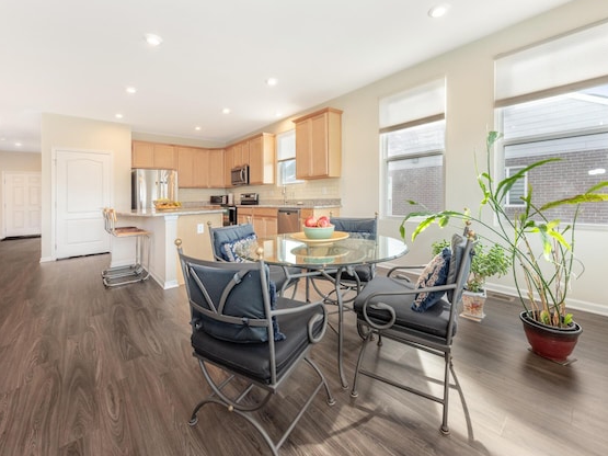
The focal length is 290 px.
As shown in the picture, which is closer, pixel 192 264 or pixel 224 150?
pixel 192 264

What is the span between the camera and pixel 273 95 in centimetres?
459

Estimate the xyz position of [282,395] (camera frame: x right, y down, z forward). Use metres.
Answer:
(-0.12, 0.92, 1.58)

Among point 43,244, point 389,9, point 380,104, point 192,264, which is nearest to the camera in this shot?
point 192,264

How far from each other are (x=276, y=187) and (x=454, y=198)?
3795 millimetres

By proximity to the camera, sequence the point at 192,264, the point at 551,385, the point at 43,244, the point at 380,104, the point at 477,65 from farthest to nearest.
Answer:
the point at 43,244, the point at 380,104, the point at 477,65, the point at 551,385, the point at 192,264

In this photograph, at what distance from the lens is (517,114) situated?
9.68 feet

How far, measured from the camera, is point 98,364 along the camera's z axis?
1900mm

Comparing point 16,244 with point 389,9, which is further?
point 16,244

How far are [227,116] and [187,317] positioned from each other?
4.26 meters

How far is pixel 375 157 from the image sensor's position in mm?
4257

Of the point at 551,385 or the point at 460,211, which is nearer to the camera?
the point at 551,385

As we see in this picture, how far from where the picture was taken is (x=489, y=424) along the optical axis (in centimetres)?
137

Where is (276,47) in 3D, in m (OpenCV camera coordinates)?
(-0.30, -1.99, 3.15)

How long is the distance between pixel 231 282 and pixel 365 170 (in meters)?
3.71

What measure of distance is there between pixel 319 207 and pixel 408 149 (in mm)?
1537

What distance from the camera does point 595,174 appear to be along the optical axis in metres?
2.56

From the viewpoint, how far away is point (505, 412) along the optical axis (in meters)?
1.44

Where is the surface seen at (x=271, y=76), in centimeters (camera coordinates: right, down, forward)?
(-45, -206, 387)

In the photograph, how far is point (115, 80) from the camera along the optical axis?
12.7 feet

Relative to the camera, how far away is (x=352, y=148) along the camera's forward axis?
4.57m

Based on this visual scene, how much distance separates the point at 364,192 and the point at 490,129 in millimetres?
1815

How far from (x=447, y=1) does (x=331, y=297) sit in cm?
296
